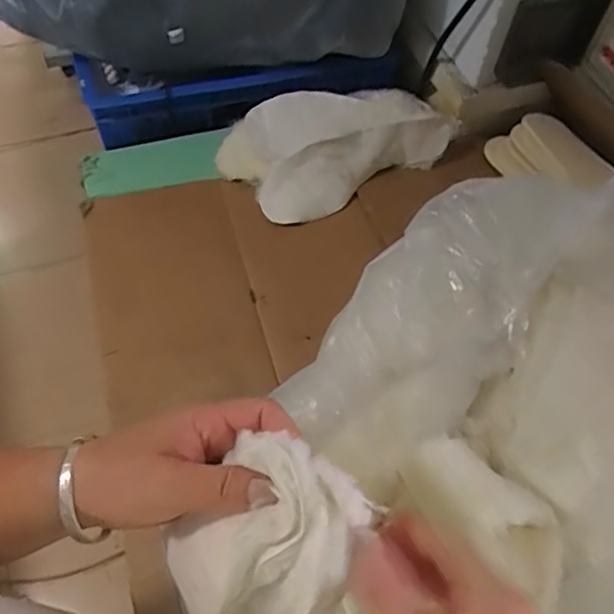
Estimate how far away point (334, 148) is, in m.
0.796
